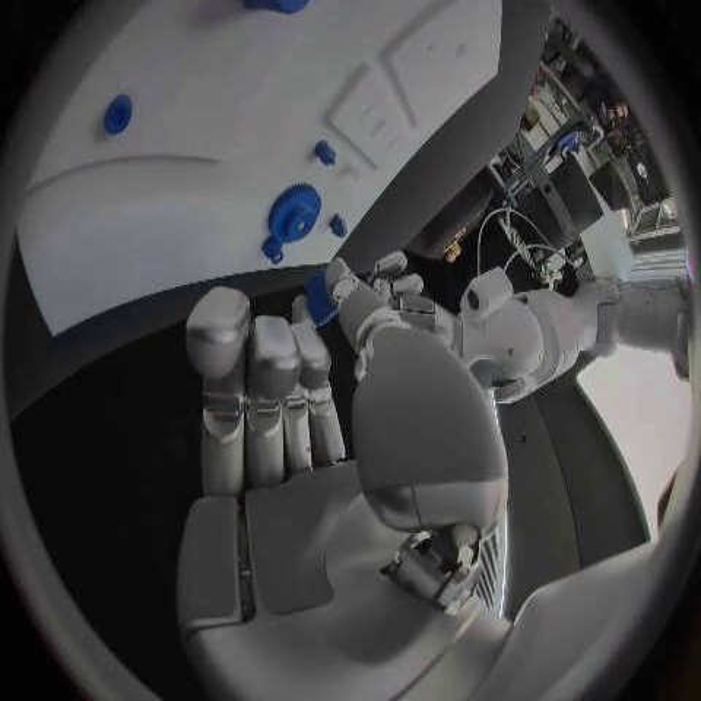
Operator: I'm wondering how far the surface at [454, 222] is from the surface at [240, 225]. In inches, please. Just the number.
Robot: 52.0
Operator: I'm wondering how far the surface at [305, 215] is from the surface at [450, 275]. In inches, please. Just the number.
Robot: 102.1
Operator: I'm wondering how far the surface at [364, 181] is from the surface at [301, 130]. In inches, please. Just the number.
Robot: 4.9
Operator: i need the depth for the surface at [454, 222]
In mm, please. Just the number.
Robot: 1046
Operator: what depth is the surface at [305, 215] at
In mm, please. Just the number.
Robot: 178
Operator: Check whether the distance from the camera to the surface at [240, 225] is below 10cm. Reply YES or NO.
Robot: NO.
